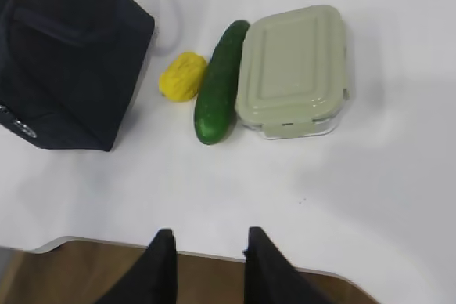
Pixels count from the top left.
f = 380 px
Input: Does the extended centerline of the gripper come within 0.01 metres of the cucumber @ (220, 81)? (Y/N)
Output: N.
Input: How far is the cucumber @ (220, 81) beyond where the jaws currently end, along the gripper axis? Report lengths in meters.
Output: ~0.334 metres.
